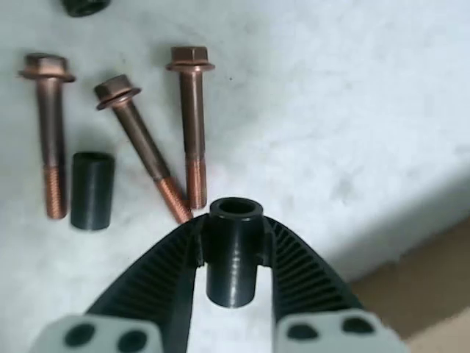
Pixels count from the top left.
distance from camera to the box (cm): 14.8
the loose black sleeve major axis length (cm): 3.4
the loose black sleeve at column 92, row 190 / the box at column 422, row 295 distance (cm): 15.2
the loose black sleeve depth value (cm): 14.4
